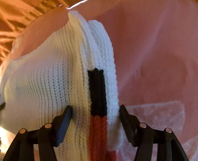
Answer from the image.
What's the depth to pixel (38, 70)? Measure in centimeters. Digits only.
13.1
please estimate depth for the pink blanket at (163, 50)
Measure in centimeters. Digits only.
10.2
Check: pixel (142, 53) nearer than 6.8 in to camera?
Yes.
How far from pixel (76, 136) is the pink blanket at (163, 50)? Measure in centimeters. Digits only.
15.9
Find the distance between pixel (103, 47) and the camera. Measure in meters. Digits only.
0.112
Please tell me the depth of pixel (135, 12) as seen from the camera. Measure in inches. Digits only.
5.6
